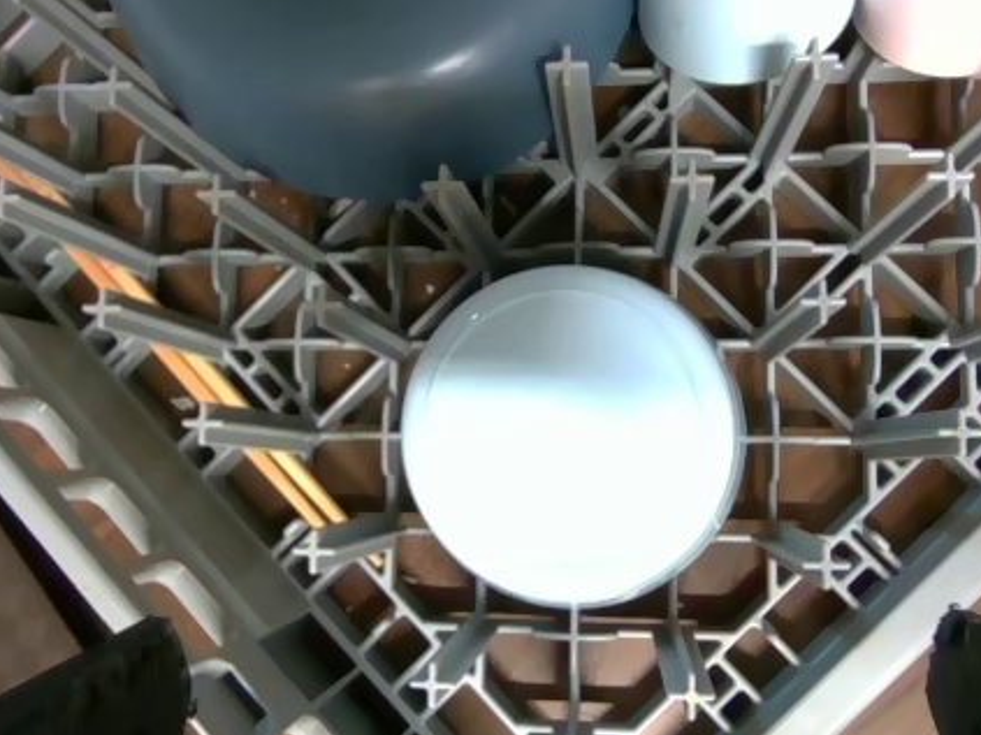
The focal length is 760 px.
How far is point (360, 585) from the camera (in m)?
0.311
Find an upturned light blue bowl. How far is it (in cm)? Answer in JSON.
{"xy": [573, 434], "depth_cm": 21.9}
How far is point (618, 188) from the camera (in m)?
0.308
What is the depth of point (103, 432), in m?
0.283
